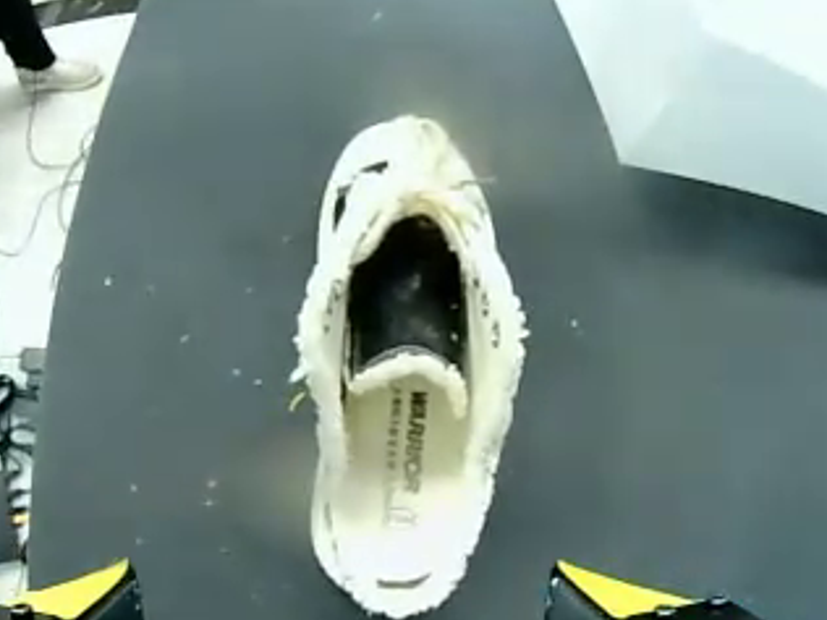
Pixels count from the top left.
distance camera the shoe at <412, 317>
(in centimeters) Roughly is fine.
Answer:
23 cm
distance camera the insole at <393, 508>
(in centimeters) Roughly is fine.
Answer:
26 cm
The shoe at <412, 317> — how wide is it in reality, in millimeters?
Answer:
86 mm
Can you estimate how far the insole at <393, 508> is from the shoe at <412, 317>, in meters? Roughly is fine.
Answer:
0.09 m
